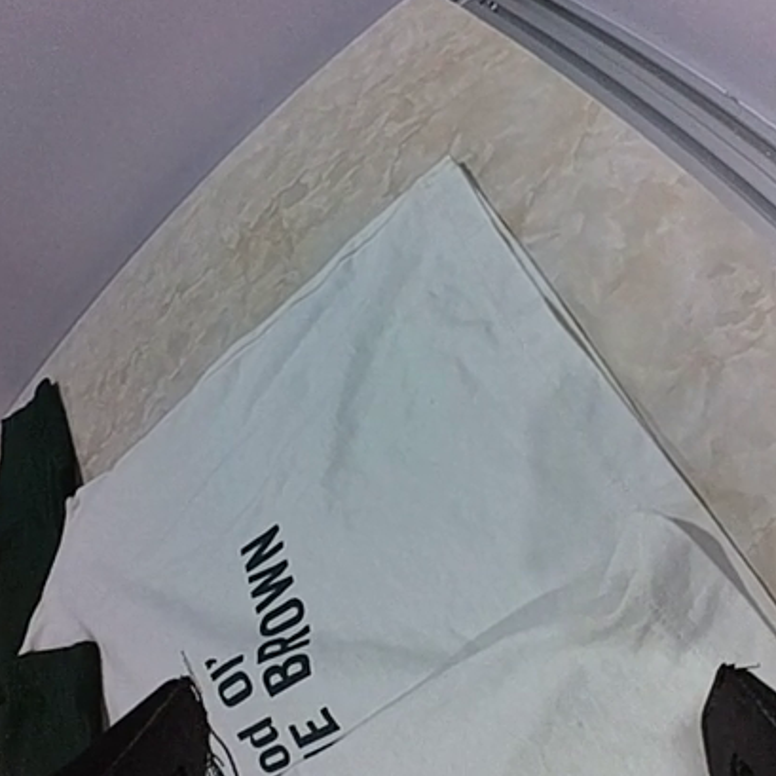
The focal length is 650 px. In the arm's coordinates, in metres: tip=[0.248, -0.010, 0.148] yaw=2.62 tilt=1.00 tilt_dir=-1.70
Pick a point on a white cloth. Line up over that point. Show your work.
White cloth: at (410, 469)
Going straight down, the gripper lands at: (659, 687)
Offset right in the image ≈ -0.104 m
Offset up in the image ≈ 0.102 m
Image right, in the arm's axes = (cos(yaw), sin(yaw)) = (cos(2.62), sin(2.62)) = (-0.867, 0.498)
Image up, in the arm's axes = (-sin(yaw), cos(yaw)) = (-0.498, -0.867)
Move = offset right · image right + offset up · image up = -0.104 · (-0.867, 0.498) + 0.102 · (-0.498, -0.867) = (0.039, -0.140) m
Goal = tip + move = (0.248, -0.010) + (0.039, -0.140) = (0.287, -0.150) m
Length of the move = √(0.039² + (-0.140)²) = 0.145 m
Lined up before moving (within 0.02 m)? 0.145 ≥ 0.02, so no
